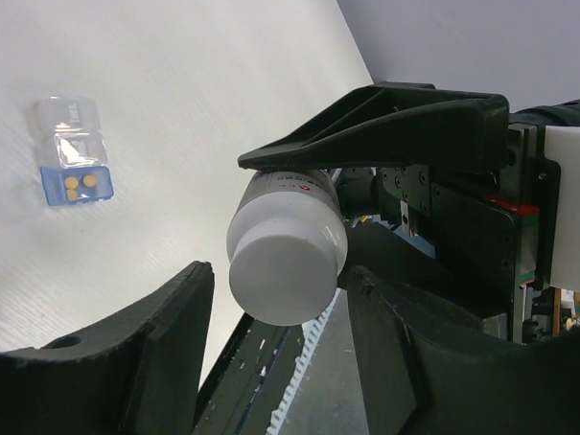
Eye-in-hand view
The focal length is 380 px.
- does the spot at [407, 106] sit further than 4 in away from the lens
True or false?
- True
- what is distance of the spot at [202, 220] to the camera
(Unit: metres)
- 0.415 m
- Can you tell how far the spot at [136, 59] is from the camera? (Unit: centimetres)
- 36.9 cm
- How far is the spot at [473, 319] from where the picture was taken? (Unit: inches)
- 5.5 in
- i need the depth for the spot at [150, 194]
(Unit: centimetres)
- 36.9 cm
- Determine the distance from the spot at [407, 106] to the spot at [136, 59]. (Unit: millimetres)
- 308 mm
